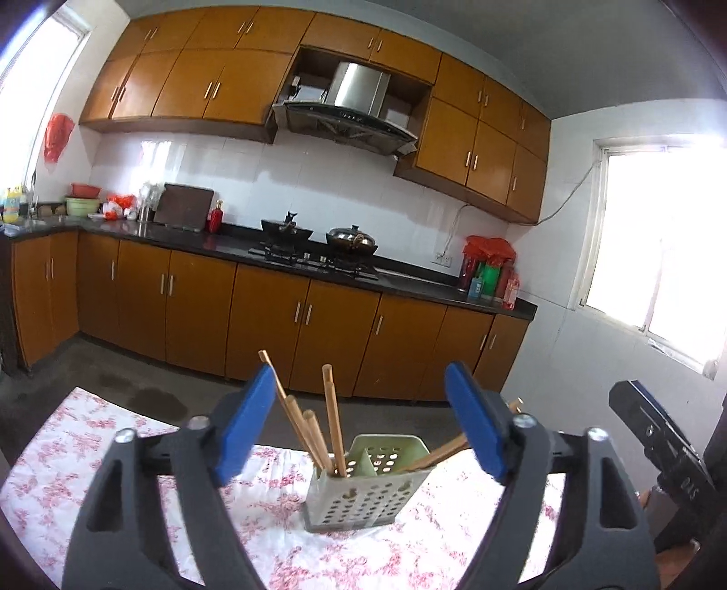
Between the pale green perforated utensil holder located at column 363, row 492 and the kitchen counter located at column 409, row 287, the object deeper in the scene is the kitchen counter.
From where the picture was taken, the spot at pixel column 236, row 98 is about 3.9 ft away.
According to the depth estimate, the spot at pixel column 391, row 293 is 4.9 ft from the camera.
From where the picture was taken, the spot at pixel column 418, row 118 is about 5.2 ft away.
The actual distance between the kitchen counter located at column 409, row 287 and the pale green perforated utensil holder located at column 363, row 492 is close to 4.7 ft.
